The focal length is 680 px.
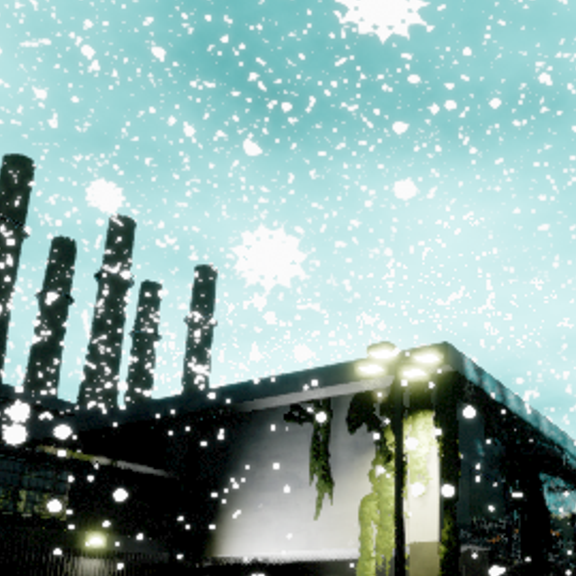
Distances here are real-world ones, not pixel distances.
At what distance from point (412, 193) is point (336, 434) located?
1848cm

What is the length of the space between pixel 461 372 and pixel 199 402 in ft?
32.0

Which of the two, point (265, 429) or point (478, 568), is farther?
point (265, 429)

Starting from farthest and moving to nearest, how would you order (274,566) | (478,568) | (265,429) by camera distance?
(274,566)
(265,429)
(478,568)

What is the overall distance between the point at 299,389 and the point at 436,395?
4767 millimetres

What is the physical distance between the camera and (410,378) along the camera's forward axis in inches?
807

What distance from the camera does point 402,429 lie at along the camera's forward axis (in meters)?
17.9

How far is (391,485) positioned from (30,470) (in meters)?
10.1

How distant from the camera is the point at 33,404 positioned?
1712 inches

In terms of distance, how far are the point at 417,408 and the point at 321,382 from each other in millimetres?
3496

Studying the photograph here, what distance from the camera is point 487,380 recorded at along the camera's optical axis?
71.4ft

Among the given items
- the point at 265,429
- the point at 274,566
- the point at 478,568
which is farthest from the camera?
the point at 274,566

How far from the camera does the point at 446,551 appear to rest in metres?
17.9

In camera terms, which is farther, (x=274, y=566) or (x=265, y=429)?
(x=274, y=566)

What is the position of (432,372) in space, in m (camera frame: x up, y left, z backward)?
(-2.64, -4.45, -20.02)

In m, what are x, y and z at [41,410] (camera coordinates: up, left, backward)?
(-7.97, 14.40, -44.74)

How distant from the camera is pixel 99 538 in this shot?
818 inches

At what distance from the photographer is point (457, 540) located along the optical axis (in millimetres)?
18562

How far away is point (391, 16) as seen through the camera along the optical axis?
119 centimetres

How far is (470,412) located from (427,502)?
13.0 meters

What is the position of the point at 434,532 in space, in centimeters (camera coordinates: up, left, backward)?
(-695, -416, -1808)

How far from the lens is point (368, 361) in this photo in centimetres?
1907
